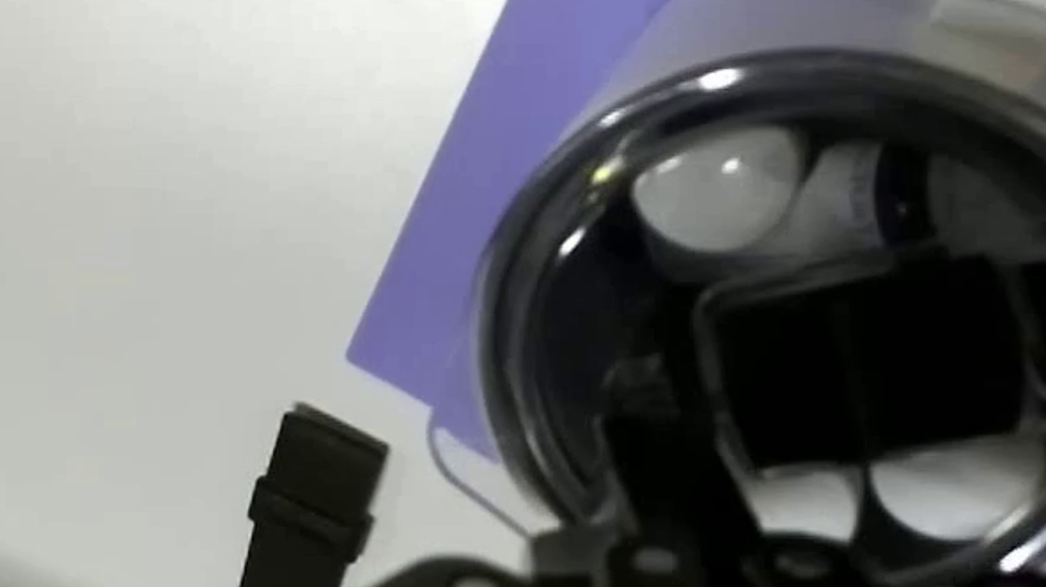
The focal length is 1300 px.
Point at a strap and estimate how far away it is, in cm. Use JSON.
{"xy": [318, 486], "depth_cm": 32.4}
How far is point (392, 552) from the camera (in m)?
0.330
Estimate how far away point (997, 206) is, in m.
0.149
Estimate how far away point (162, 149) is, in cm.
29.6
